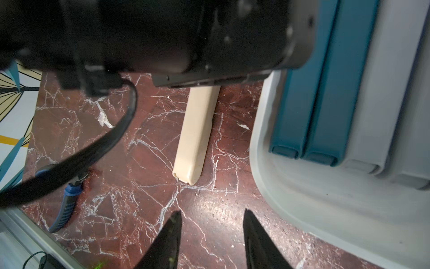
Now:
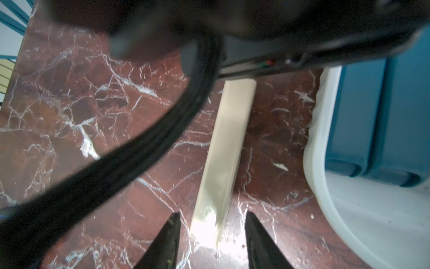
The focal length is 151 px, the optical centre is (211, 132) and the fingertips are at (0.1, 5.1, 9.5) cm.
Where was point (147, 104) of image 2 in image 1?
[145, 82]
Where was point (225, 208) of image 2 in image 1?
[198, 163]
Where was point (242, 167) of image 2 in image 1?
[215, 128]
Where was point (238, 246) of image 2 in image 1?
[211, 187]
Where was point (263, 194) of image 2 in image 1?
[229, 148]
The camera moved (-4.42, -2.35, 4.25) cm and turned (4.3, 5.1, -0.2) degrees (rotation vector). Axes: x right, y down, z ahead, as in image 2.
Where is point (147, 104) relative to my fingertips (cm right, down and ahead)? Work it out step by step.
Same point in image 1: (145, 82)
Lens distortion: small
With the camera's turn undone = (145, 82) rotated by (-4.3, -5.1, 0.2) degrees = (130, 92)
Disparity in x = 130 - 147 = -17 px
Pixels from centre = 130 - 211 = -81 px
Depth = (focal length · move right - pixels from centre · move ahead) / disparity = (151 · (-4.42) - (-81) · 4.25) / (-17) = (-667.42 - (-344.25)) / (-17) = -323.17 / (-17) = 19.0 cm
Right of the camera ≈ -8.0 cm
Down from the camera ≈ -3.3 cm
Offset = (right, down, depth) - fingertips = (-8.0, -3.3, 19.0) - (0.1, 5.1, 9.5) = (-8.1, -8.4, 9.5) cm
Between the fingers? no
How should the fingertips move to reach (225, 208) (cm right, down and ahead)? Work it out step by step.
Same point in image 1: (198, 163)
Lens distortion: small
With the camera's turn undone = (198, 163) rotated by (-4.3, -5.1, 0.2) degrees = (184, 175)
Disparity in x = 184 - 225 = -41 px
Pixels from centre = 184 - 211 = -27 px
Depth = (focal length · move right - pixels from centre · move ahead) / disparity = (151 · (-4.42) - (-27) · 4.25) / (-41) = (-667.42 - (-114.75)) / (-41) = -552.67 / (-41) = 13.5 cm
Right of the camera ≈ 1.3 cm
Down from the camera ≈ 6.3 cm
Offset = (right, down, depth) - fingertips = (1.3, 6.3, 13.5) - (0.1, 5.1, 9.5) = (1.2, 1.2, 4.0) cm
Between the fingers? no
